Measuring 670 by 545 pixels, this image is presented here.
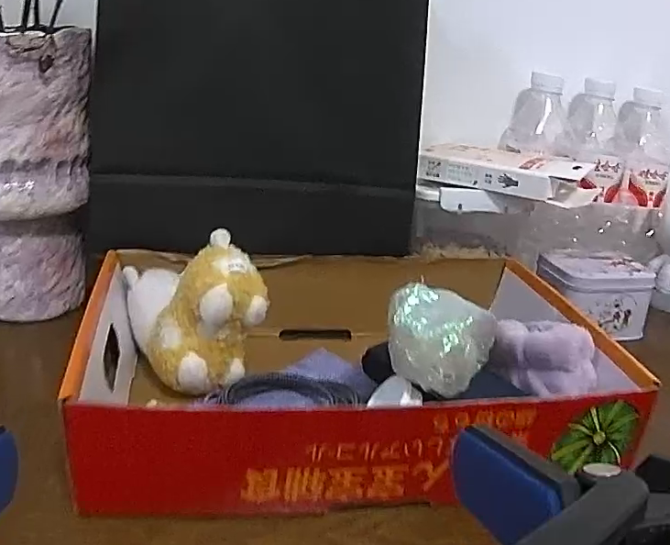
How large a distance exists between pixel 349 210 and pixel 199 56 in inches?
6.53

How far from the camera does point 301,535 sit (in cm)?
33.1

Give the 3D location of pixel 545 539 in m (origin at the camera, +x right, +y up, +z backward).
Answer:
(0.028, -0.034, -0.080)

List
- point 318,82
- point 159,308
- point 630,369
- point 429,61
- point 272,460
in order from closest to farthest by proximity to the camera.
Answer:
point 272,460 → point 630,369 → point 159,308 → point 318,82 → point 429,61

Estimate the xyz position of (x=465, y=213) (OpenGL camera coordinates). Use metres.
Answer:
(0.110, 0.049, -0.566)

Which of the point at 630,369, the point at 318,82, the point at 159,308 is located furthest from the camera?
the point at 318,82

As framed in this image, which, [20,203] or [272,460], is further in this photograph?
[20,203]

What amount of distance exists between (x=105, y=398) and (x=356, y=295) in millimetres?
239

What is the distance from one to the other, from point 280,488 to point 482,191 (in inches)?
12.40

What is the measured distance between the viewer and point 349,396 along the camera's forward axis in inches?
17.47

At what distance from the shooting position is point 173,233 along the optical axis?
0.523m

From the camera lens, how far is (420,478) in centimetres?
34.8

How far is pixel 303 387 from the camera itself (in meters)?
0.458

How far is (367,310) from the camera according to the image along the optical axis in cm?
55.9

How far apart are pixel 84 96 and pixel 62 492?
31.3cm

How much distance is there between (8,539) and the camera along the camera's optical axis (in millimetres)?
294

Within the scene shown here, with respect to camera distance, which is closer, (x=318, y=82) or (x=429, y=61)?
(x=318, y=82)

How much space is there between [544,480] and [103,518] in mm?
280

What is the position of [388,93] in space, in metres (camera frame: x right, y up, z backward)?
(0.042, 0.135, -0.508)

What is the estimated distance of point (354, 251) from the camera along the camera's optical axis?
548 millimetres

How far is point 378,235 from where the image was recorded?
545 millimetres

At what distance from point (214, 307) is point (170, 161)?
0.156m

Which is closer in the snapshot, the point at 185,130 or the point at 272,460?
the point at 272,460
